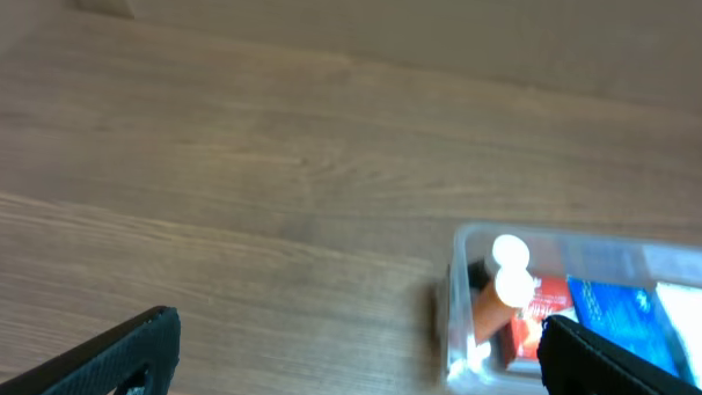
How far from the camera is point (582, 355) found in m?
0.077

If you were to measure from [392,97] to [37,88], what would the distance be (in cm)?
49.8

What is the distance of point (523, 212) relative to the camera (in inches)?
18.43

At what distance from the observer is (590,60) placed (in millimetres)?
584

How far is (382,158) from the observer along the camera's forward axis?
0.502m

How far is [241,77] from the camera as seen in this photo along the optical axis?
1.884 feet

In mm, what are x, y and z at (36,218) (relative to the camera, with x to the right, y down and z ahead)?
(-336, 22, 405)

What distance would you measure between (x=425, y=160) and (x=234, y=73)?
0.321 metres

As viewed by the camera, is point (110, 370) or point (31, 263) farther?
point (31, 263)

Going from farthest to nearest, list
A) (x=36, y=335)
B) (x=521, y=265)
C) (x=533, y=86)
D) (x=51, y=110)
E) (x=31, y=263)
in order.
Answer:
1. (x=533, y=86)
2. (x=51, y=110)
3. (x=31, y=263)
4. (x=36, y=335)
5. (x=521, y=265)

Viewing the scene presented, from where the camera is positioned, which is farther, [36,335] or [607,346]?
[36,335]

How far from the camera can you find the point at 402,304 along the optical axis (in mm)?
384

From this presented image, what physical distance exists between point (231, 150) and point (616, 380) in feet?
1.557

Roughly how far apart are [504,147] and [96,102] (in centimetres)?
57.1

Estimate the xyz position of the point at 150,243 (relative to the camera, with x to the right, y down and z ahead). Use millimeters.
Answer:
(-211, 49, 399)

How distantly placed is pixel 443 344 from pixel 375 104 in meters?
0.350

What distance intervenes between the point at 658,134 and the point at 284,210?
599 millimetres

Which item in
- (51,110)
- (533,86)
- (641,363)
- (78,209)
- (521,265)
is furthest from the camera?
(533,86)

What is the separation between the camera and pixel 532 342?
13.18 inches

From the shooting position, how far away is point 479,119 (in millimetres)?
565

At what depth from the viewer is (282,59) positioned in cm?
61.0

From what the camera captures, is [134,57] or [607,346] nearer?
[607,346]

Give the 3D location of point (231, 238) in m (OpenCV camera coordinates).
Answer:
(-0.130, 0.044, 0.411)
